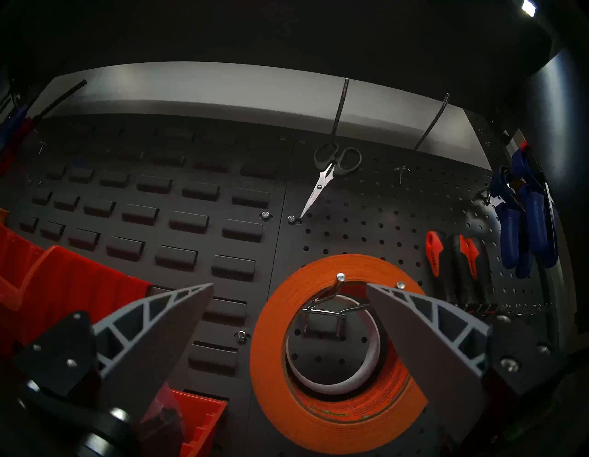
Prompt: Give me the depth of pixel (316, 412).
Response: ~10.9 cm

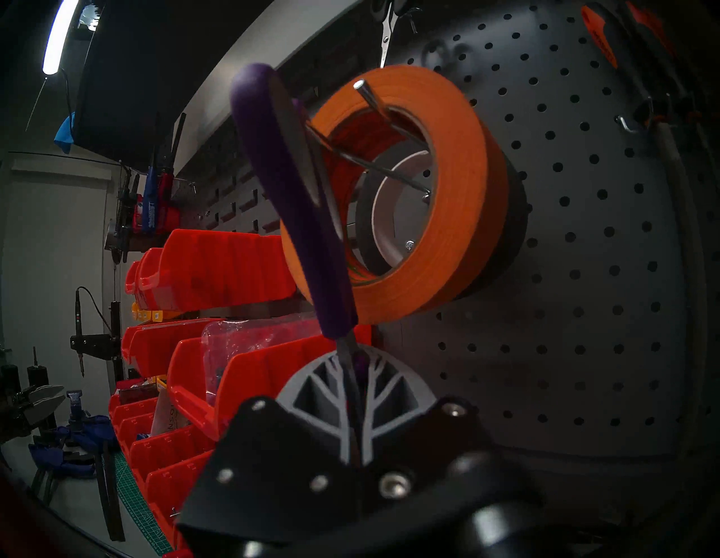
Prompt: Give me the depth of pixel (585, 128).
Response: ~15.8 cm

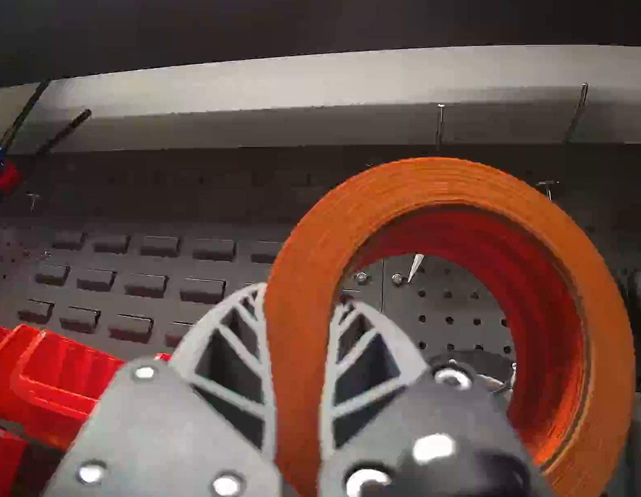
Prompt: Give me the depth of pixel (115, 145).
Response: ~74.2 cm

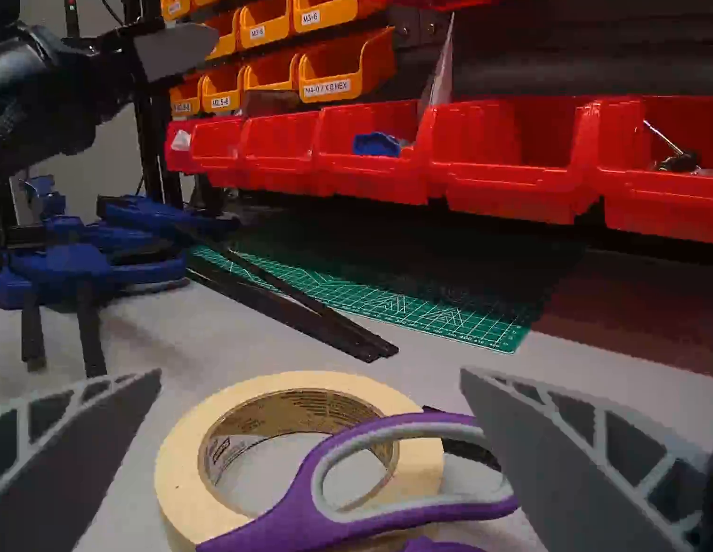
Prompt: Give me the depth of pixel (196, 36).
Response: ~25.2 cm

